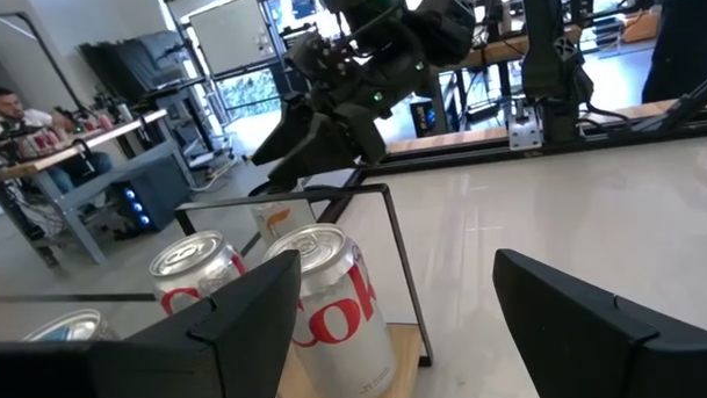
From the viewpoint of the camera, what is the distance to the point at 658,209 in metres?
0.429

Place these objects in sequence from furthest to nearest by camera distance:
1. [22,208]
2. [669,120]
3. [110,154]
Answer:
[110,154], [22,208], [669,120]

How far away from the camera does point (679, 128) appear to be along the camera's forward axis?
556 millimetres

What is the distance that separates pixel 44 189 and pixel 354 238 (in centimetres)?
259.9

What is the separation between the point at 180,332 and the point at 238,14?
4.673m

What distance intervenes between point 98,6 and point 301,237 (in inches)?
173.65

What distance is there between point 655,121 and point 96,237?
3.554 meters

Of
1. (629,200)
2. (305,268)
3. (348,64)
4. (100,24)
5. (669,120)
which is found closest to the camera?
(305,268)

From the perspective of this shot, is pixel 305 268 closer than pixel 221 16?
Yes

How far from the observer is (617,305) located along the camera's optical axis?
6.9 cm

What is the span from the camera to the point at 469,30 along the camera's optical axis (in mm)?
404

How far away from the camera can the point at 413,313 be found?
0.399 m

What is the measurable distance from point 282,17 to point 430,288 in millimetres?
4290

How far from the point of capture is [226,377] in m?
0.063

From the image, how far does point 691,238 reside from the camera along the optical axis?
0.376 metres

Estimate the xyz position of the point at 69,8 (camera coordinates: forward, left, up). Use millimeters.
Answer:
(3321, 2483, 1662)

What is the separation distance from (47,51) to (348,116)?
151.39 inches

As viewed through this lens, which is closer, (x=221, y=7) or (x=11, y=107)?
(x=11, y=107)

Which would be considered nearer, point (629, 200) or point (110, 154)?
point (629, 200)

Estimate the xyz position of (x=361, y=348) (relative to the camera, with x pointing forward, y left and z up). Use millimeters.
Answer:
(240, -5, -96)

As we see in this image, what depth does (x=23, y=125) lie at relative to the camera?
252.1 centimetres

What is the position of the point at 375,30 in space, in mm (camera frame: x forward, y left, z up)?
(376, -22, 169)

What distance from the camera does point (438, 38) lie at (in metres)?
0.397
